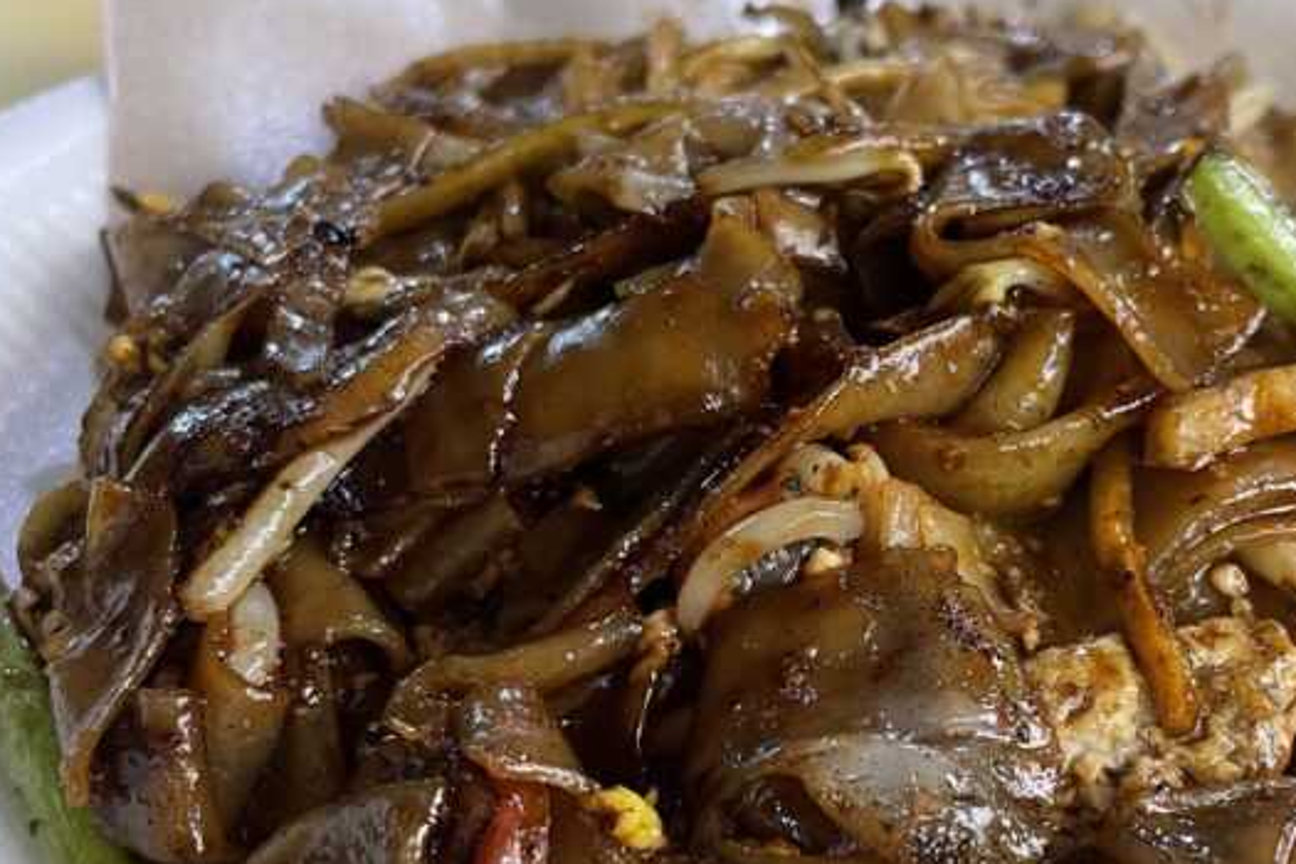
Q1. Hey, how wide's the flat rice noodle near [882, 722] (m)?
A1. The flat rice noodle near [882, 722]: about 0.03 metres.

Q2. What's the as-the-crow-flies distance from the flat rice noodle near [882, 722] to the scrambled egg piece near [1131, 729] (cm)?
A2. roughly 3 centimetres

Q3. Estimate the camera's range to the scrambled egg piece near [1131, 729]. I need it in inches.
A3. Roughly 11 inches.

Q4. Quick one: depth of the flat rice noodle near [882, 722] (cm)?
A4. 26 centimetres.

